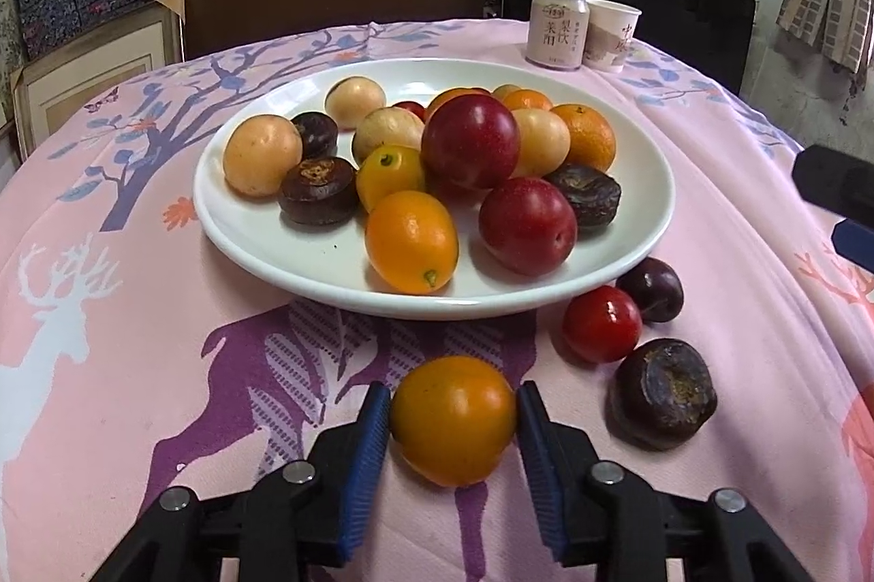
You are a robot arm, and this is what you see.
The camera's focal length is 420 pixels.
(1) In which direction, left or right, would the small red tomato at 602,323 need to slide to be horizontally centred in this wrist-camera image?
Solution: left
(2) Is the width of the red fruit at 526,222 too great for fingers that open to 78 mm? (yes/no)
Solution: No.
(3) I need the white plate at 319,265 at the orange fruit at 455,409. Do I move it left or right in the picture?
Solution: right
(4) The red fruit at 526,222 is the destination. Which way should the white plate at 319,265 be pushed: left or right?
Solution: right
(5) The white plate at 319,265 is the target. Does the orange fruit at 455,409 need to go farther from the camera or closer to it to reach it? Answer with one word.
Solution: farther
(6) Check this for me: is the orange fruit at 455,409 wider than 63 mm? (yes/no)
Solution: No.
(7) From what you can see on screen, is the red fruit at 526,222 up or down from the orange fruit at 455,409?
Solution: up
